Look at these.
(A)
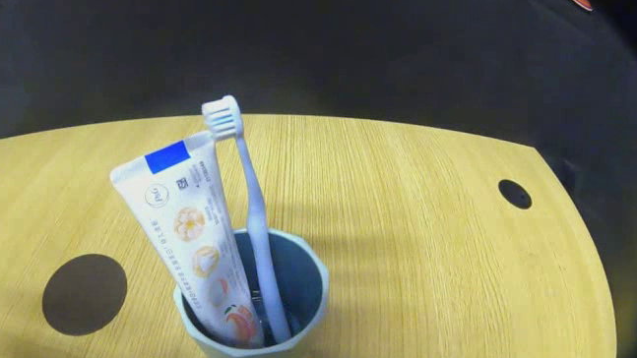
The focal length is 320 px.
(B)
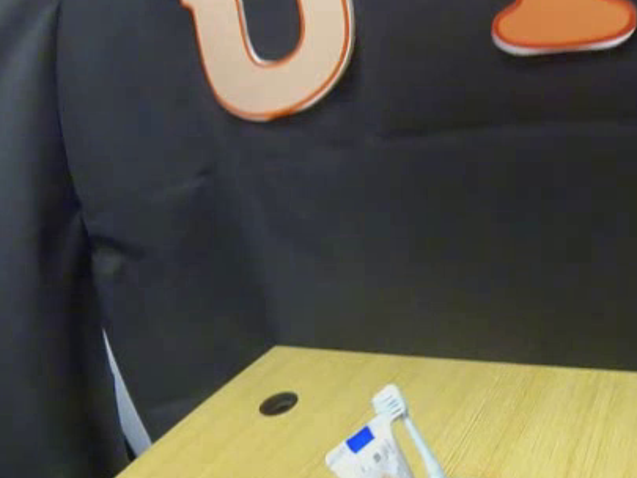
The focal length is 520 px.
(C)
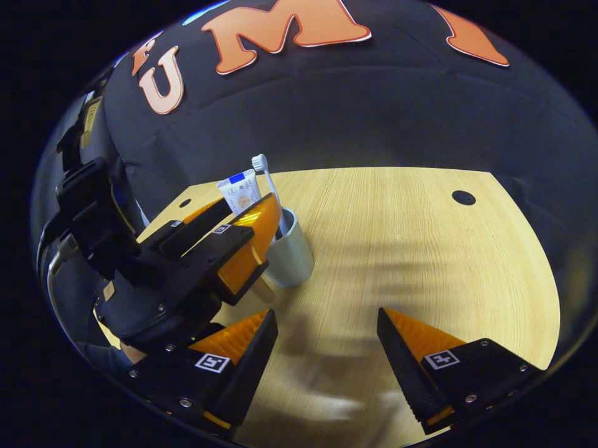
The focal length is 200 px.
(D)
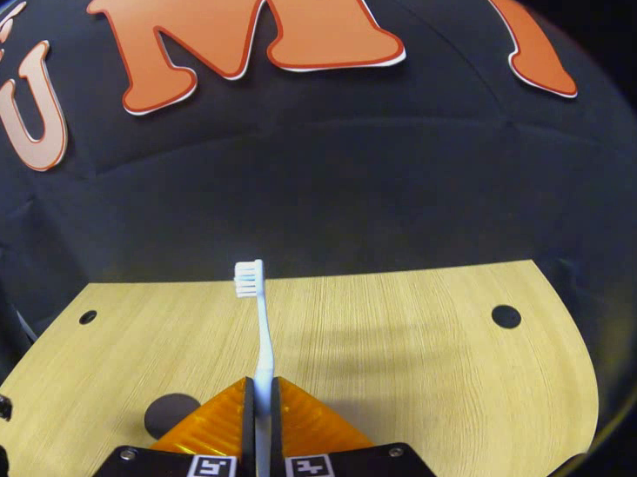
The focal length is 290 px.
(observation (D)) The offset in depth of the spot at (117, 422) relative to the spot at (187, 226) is -191mm.
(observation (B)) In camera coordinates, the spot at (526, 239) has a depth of 464mm.
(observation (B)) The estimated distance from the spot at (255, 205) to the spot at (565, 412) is 482mm.
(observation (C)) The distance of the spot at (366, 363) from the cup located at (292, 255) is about 174mm.
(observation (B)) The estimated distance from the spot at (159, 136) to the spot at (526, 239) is 564mm.
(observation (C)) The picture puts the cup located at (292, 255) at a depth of 244mm.
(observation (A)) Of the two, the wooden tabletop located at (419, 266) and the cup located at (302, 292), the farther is the wooden tabletop.
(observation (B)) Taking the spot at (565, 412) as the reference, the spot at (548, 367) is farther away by 88mm.
